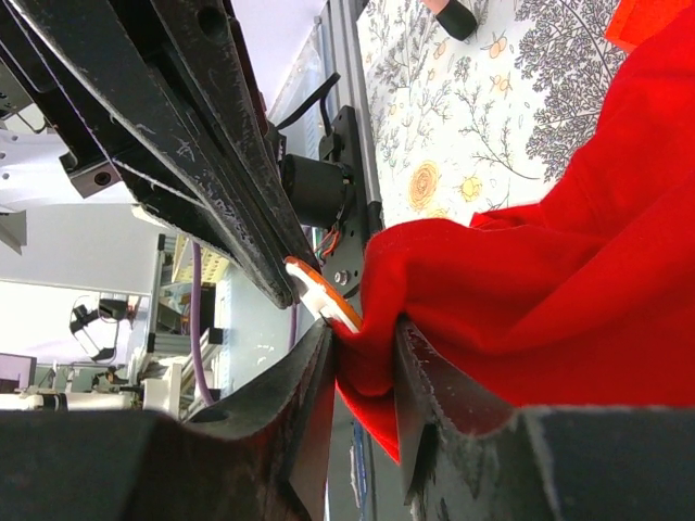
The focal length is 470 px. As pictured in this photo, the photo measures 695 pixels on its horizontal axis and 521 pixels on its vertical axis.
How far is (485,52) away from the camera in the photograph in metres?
0.31

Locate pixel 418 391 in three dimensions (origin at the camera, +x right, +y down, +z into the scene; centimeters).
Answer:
(1.3, 2.4, 8.5)

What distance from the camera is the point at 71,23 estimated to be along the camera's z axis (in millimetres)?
117

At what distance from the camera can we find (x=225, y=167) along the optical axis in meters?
0.14

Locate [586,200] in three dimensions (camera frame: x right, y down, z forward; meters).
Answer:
(0.099, -0.025, 0.190)

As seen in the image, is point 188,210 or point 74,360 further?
point 74,360

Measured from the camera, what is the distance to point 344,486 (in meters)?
0.38

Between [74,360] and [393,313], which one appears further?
[74,360]

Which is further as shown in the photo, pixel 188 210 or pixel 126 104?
pixel 188 210

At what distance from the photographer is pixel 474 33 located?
0.33m

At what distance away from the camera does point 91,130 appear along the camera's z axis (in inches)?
6.11

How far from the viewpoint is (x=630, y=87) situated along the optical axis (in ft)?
0.60

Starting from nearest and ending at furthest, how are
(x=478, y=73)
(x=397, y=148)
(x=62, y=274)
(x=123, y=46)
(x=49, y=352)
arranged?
(x=123, y=46), (x=478, y=73), (x=397, y=148), (x=62, y=274), (x=49, y=352)

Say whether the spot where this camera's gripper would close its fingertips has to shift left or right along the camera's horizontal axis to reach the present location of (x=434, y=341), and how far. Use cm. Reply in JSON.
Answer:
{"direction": "right", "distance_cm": 2.0}

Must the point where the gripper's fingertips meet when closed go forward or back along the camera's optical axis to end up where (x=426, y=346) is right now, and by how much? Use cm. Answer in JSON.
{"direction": "back", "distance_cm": 3.9}

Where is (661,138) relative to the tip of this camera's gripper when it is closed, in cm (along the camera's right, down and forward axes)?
(11.3, -6.6, 2.2)

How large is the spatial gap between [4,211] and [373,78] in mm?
353

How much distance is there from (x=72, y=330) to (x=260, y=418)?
3.26 meters

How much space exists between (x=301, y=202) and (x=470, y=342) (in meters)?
0.31

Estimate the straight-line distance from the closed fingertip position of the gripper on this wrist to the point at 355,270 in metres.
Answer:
0.26

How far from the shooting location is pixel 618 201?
180 millimetres

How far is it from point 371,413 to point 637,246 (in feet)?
0.32

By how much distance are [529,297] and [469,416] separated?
85mm

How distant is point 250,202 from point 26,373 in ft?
11.05

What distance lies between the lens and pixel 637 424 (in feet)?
0.10

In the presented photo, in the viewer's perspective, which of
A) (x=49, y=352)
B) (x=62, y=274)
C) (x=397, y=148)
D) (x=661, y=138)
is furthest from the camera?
(x=49, y=352)

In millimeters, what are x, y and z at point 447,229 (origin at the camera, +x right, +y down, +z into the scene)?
(31, -10, 145)
